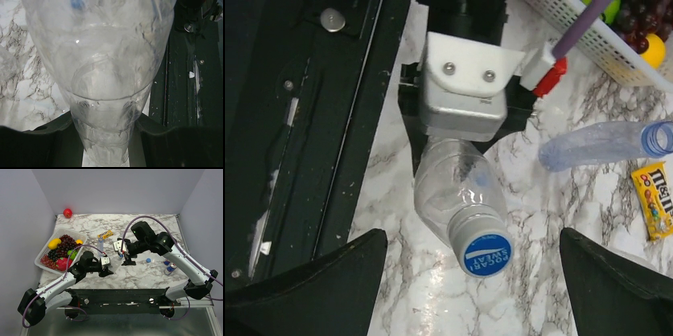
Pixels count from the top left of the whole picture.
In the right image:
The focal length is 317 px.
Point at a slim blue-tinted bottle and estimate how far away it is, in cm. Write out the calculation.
Position in the image: (603, 145)
Edge pixels: (607, 122), (612, 162)
Apparent span = sqrt((612 - 607)**2 + (162 - 122)**2) = 40 px
Physical span ~ 4.4 cm
Depth = focal length * physical span / apparent span = 317 * 4.4 / 40 = 34.9 cm
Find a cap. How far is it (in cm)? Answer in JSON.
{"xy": [486, 255], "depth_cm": 15.6}
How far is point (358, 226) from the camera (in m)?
0.42
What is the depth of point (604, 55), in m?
0.46
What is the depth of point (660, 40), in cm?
45.1
